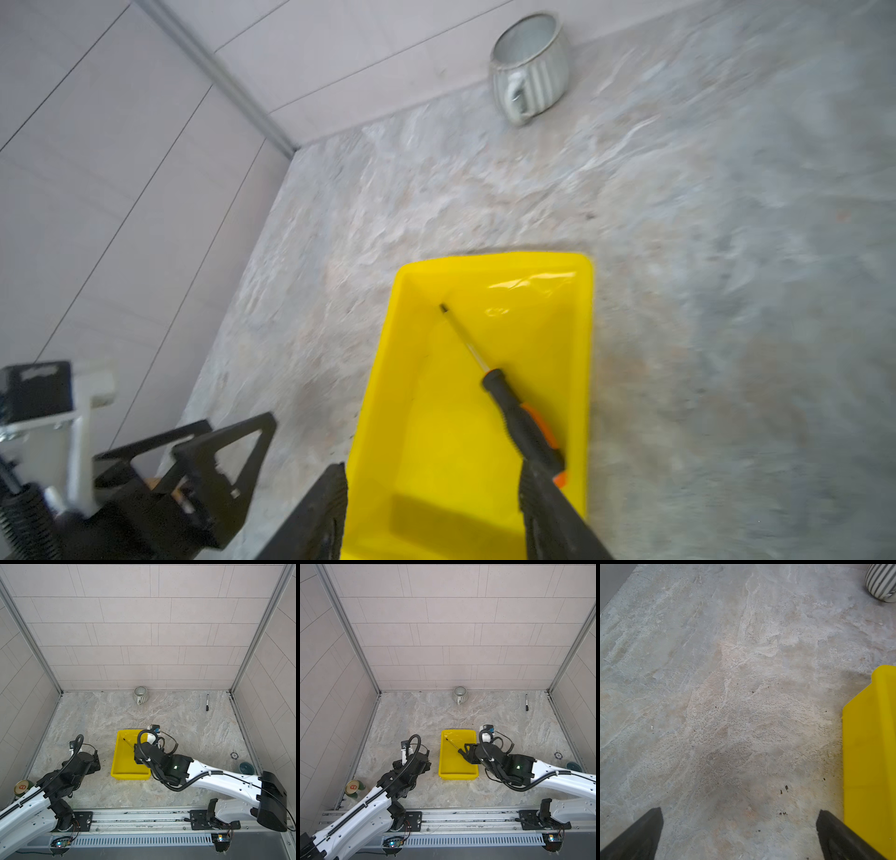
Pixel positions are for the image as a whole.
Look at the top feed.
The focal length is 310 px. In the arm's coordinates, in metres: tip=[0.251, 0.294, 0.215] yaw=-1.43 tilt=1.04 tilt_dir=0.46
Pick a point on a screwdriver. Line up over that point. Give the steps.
Screwdriver: pixel (518, 417)
Where the gripper would land: (556, 470)
Offset right in the image ≈ -0.023 m
Offset up in the image ≈ 0.038 m
Image right, in the arm's axes = (cos(yaw), sin(yaw)) = (cos(-1.43), sin(-1.43)) = (0.140, -0.990)
Image up, in the arm's axes = (-sin(yaw), cos(yaw)) = (0.990, 0.140)
Move = offset right · image right + offset up · image up = -0.023 · (0.140, -0.990) + 0.038 · (0.990, 0.140) = (0.034, 0.028) m
New position = tip + move = (0.251, 0.294) + (0.034, 0.028) = (0.285, 0.322) m
Length of the move = √(0.034² + 0.028²) = 0.044 m
Lined up before the move (within 0.02 m)? 0.044 ≥ 0.02, so no
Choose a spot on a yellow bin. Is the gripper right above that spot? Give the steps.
Yellow bin: pixel (382, 388)
Where the gripper would land: (556, 470)
Offset right in the image ≈ -0.139 m
Offset up in the image ≈ 0.061 m
Image right, in the arm's axes = (cos(yaw), sin(yaw)) = (cos(-1.43), sin(-1.43)) = (0.140, -0.990)
Image up, in the arm's axes = (-sin(yaw), cos(yaw)) = (0.990, 0.140)
Move = offset right · image right + offset up · image up = -0.139 · (0.140, -0.990) + 0.061 · (0.990, 0.140) = (0.041, 0.146) m
New position = tip + move = (0.251, 0.294) + (0.041, 0.146) = (0.292, 0.440) m
Length of the move = √(0.041² + 0.146²) = 0.152 m
Lined up (within 0.02 m)? 0.152 ≥ 0.02, so no
